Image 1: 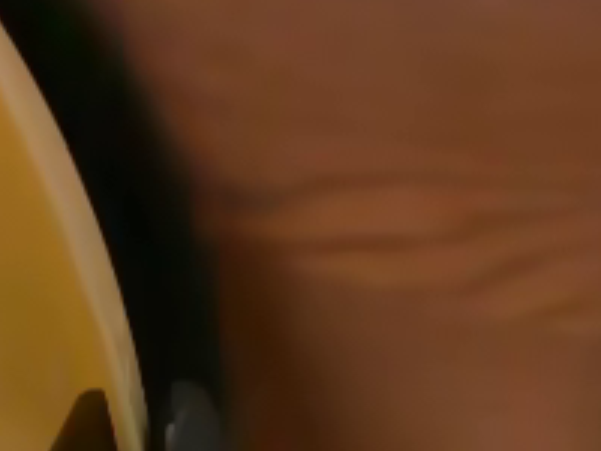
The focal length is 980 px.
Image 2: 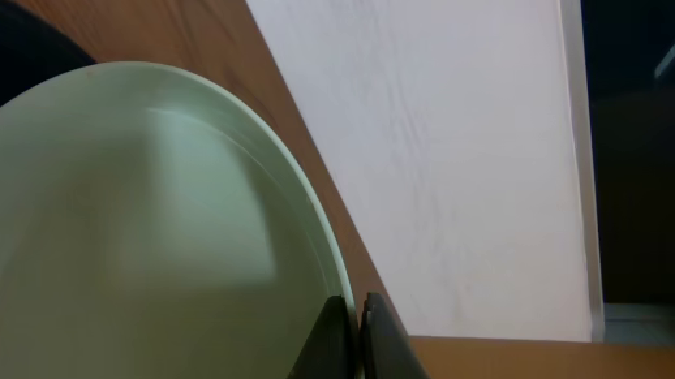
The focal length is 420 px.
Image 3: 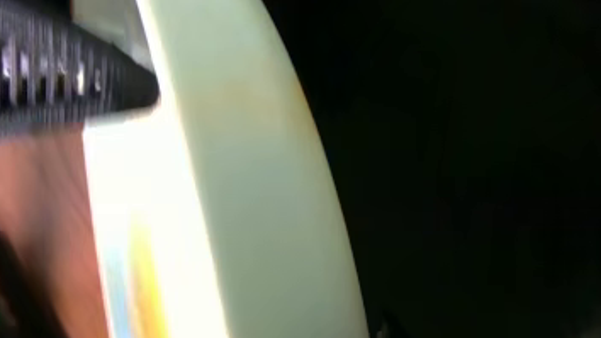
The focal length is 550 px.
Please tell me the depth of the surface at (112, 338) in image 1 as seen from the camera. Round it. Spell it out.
Nine centimetres
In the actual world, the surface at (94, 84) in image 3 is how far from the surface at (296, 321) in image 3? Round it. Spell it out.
Eleven centimetres
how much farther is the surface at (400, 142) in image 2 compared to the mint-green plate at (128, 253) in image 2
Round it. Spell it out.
Forty-eight centimetres
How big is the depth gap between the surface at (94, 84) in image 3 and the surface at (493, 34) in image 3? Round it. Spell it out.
Three centimetres
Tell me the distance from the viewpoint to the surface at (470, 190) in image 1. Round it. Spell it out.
Forty-three centimetres
